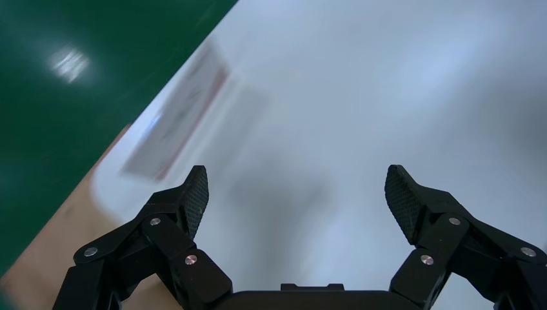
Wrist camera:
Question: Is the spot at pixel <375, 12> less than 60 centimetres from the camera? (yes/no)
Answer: yes

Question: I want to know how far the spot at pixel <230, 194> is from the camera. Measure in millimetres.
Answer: 408 millimetres

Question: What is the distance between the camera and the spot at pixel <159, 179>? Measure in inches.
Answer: 16.3 inches

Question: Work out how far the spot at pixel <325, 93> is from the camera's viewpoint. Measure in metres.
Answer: 0.436 metres

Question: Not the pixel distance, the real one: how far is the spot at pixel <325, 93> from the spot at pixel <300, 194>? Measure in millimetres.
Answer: 161 millimetres

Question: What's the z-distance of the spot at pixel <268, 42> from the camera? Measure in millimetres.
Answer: 451 millimetres

